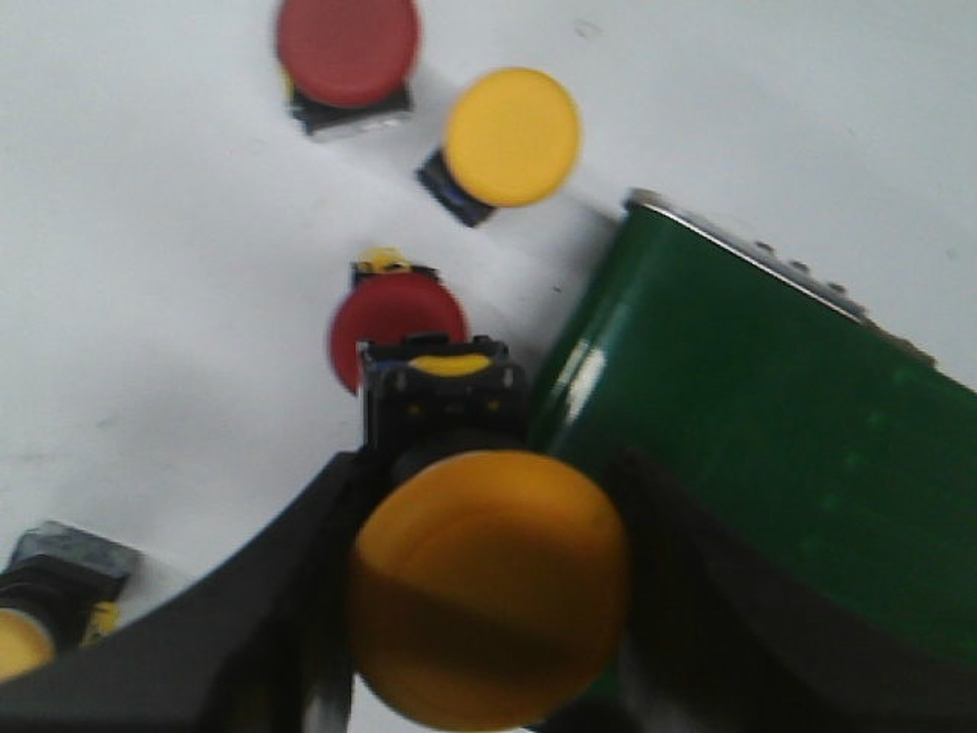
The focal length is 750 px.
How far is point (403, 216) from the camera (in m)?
0.276
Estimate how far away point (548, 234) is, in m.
0.285
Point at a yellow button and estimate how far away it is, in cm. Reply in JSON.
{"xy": [513, 125], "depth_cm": 20.5}
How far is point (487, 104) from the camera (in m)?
0.203
